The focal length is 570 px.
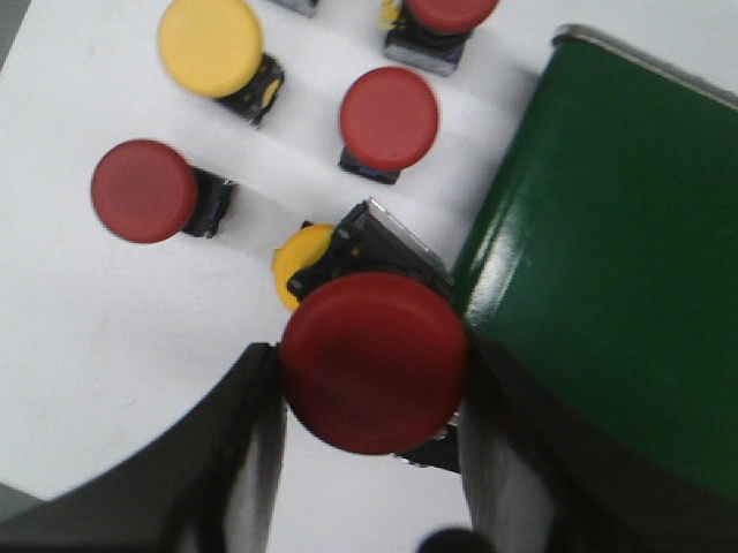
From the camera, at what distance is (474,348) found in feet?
0.360

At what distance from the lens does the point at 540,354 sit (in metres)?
0.227

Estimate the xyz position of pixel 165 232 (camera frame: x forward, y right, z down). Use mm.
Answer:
(214, -77, -8)

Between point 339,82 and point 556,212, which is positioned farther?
point 339,82

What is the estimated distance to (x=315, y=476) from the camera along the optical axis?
301 millimetres

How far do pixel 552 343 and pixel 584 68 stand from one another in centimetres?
10.7

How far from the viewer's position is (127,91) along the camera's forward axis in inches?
11.04

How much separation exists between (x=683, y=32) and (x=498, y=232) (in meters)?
0.162

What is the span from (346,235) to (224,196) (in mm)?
122

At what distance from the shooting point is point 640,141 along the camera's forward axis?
221 millimetres

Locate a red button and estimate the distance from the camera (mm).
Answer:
(376, 346), 108 mm

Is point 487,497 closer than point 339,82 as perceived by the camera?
Yes

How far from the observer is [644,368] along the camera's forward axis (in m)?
0.229

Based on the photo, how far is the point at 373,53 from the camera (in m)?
0.283

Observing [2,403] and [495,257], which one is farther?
[2,403]

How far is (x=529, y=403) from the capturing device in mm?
86

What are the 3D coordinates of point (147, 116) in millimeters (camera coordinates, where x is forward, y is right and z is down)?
(282, -110, -67)

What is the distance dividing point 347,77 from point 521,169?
0.108 metres
